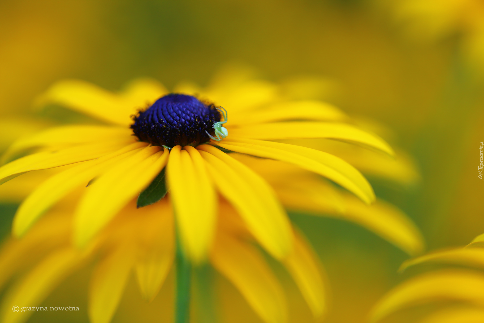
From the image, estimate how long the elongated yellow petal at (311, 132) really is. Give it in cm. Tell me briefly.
About 2.8 cm.
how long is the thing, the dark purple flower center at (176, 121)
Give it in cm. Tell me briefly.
It's 1.5 cm long.
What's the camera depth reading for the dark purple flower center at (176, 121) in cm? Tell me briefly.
Maybe 9.7 cm.
